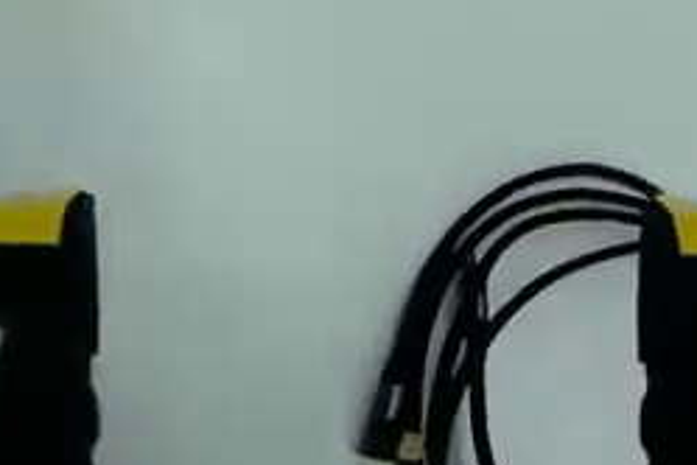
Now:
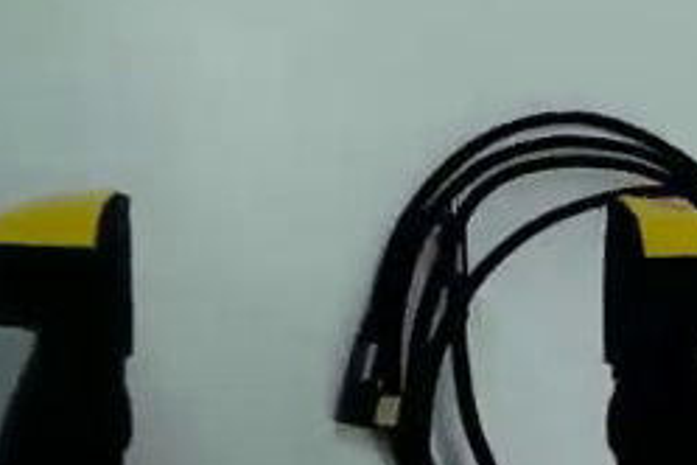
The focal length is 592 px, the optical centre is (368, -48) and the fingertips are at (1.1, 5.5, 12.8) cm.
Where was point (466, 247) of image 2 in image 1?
[486, 294]
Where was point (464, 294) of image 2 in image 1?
[484, 338]
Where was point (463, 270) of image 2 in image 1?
[483, 315]
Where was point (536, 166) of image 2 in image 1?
[557, 217]
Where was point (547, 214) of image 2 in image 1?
[566, 263]
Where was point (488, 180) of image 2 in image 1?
[511, 229]
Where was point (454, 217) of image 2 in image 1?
[478, 264]
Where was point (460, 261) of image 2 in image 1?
[481, 307]
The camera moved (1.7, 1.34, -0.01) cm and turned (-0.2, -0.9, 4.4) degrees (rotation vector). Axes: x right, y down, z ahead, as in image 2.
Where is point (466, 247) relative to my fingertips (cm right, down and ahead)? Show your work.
Match in image 1: (486, 294)
Lens distortion: too large to triangulate
Estimated depth: about 14.7 cm
Right of the camera: about 2.7 cm
Down from the camera: about 8.1 cm
Offset = (right, down, depth) - fingertips = (2.7, 8.1, 14.7) - (1.1, 5.5, 12.8) = (1.6, 2.6, 1.9) cm
Between the fingers? no
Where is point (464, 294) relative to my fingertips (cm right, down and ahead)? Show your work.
Match in image 1: (484, 338)
Lens distortion: too large to triangulate
Estimated depth: about 13.3 cm
Right of the camera: about 2.5 cm
Down from the camera: about 8.8 cm
Offset = (right, down, depth) - fingertips = (2.5, 8.8, 13.3) - (1.1, 5.5, 12.8) = (1.4, 3.3, 0.5) cm
Between the fingers? no
